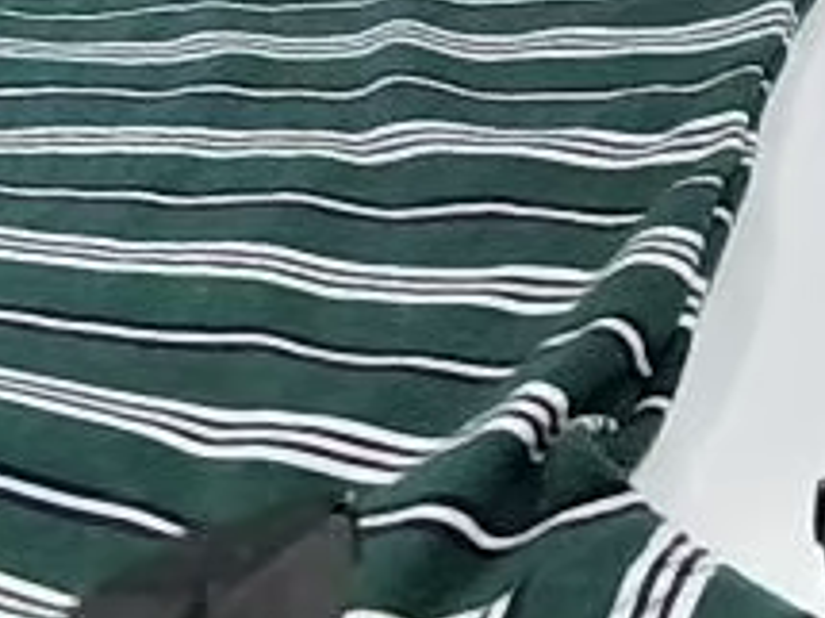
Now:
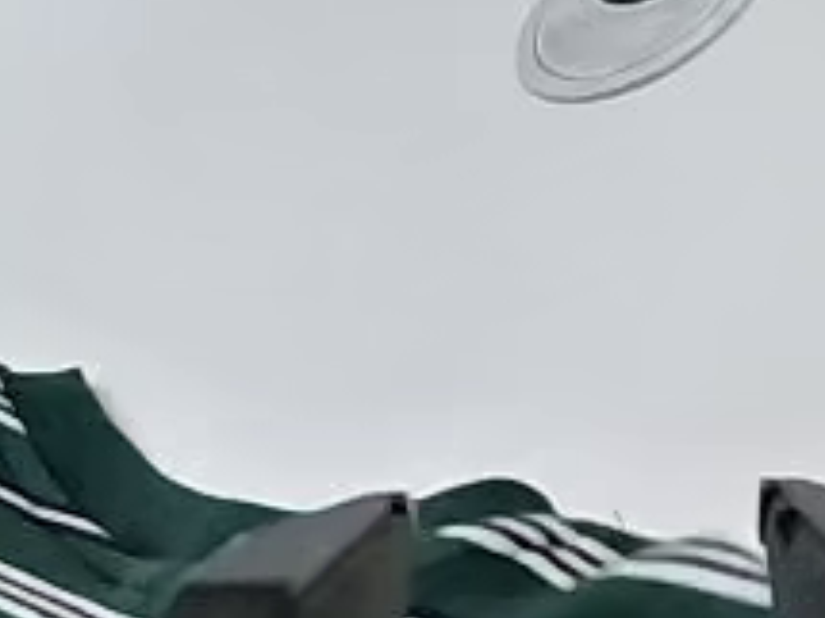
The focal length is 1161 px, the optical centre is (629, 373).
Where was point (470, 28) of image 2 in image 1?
out of view
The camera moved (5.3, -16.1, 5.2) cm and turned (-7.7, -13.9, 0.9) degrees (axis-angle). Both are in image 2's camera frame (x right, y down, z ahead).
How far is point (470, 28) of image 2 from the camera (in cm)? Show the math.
Same point in image 1: out of view, so can't triangulate
Depth by eye ≈ 37.2 cm
